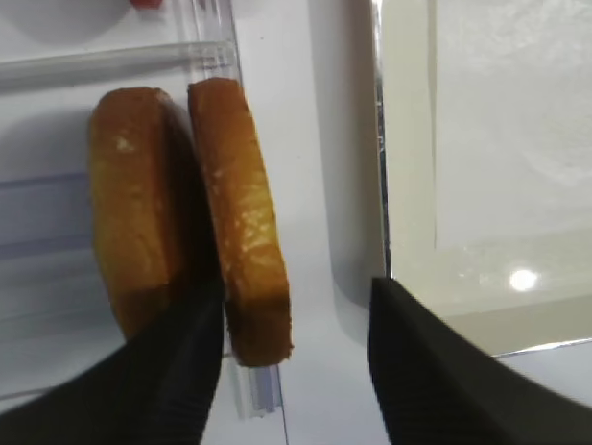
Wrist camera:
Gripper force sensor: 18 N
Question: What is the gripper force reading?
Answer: 18 N

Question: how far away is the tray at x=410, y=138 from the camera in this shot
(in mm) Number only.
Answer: 218

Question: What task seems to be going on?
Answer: Probably picking up a bun-like piece

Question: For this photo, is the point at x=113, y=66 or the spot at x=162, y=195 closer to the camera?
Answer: spot at x=162, y=195

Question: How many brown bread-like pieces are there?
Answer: There are two.

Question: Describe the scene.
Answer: Two browned, bun-like pieces sit side by side in a pale holder on the left. A cream tray with a white sheet-like surface is on the right. Two dark gripper fingers reach in from the bottom edge.

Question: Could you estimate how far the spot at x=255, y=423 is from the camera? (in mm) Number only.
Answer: 262

